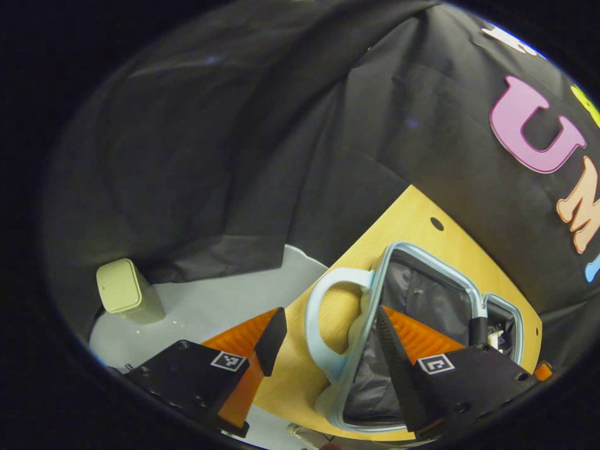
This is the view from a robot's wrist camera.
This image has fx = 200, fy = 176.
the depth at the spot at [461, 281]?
It's roughly 25.0 cm from the lens.
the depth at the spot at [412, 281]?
It's roughly 25.7 cm from the lens.
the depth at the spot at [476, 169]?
It's roughly 41.1 cm from the lens.
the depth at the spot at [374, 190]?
It's roughly 72.0 cm from the lens.
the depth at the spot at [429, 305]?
It's roughly 23.0 cm from the lens.
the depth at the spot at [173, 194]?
It's roughly 48.2 cm from the lens.
